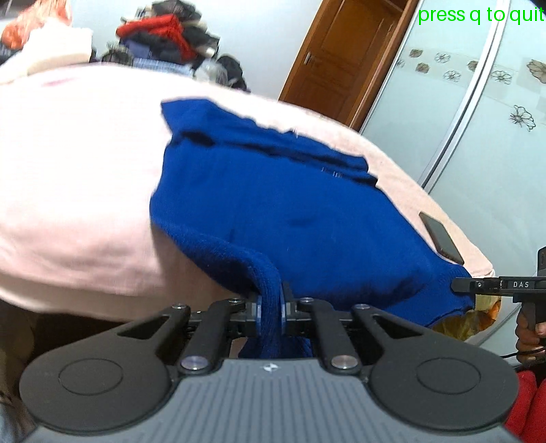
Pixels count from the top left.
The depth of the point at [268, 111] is 74.5 centimetres.
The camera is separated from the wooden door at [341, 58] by 225.9 centimetres.
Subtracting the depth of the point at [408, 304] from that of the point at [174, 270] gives -5.5 centimetres.
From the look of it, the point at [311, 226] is 28.7 centimetres from the camera.
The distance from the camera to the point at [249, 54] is 217.3 centimetres.
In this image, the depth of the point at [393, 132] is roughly 135.0 centimetres.
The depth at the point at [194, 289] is 20.5 centimetres.
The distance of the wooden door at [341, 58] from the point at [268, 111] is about 224.0 centimetres.
